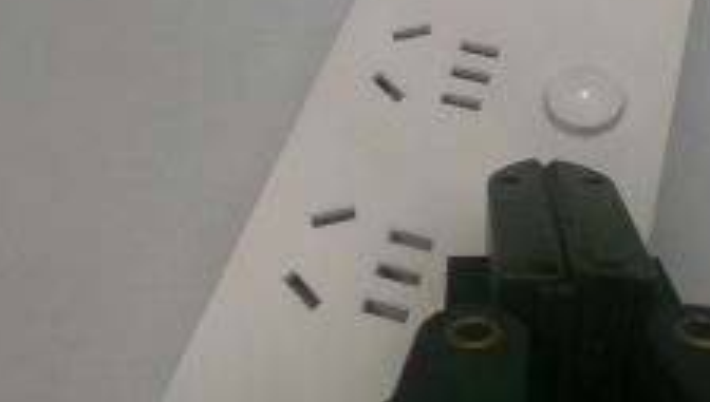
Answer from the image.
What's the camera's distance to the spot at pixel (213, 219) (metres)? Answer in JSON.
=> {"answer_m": 0.160}
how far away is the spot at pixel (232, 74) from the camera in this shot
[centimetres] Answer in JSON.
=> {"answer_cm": 17.8}
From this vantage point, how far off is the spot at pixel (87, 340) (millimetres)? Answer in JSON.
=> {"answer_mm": 152}
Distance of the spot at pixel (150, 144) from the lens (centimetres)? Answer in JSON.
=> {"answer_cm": 17.2}
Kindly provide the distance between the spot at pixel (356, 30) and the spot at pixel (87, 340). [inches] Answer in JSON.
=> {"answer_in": 3.3}
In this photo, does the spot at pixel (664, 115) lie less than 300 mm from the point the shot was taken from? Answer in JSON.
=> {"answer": true}
